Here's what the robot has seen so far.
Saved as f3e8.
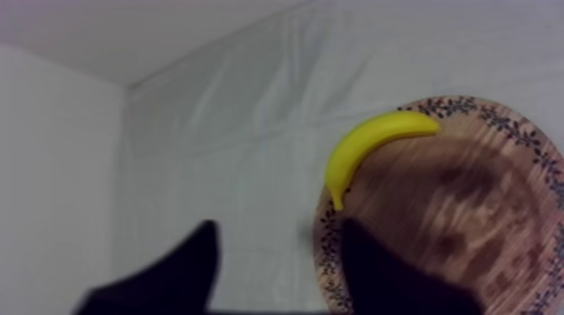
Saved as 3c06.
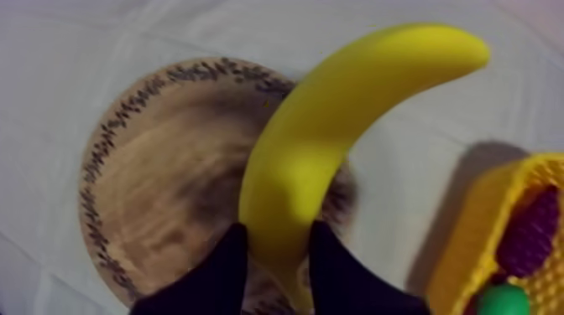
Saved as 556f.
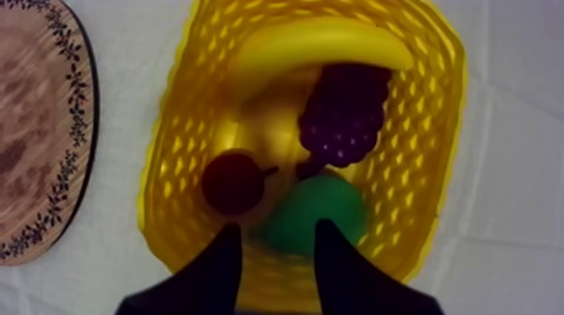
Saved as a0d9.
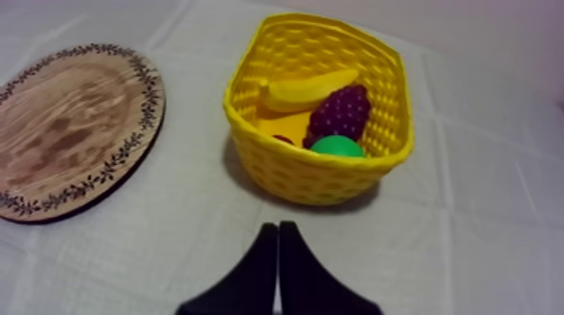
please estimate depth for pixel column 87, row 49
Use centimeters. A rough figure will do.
43 cm.

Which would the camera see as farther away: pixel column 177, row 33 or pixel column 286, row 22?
Pixel column 177, row 33.

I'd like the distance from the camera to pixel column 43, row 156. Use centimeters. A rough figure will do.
32 cm.

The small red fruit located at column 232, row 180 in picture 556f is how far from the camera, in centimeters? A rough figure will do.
25 cm.

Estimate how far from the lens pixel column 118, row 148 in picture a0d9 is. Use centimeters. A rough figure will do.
33 cm.

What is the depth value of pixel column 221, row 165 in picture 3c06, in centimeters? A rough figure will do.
33 cm.

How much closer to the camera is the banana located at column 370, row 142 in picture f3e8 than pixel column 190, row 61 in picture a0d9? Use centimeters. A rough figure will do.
11 cm.

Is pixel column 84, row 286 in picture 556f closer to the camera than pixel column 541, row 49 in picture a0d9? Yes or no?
Yes.

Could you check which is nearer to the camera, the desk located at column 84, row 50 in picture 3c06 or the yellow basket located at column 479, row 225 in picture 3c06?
The yellow basket.

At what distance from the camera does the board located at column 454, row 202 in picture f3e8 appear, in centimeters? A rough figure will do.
32 cm.

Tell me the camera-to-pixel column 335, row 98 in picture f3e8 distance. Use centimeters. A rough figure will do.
42 cm.

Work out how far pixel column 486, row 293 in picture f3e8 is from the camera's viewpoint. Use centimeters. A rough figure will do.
27 cm.

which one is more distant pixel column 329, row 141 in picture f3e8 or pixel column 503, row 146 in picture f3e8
Pixel column 329, row 141 in picture f3e8.

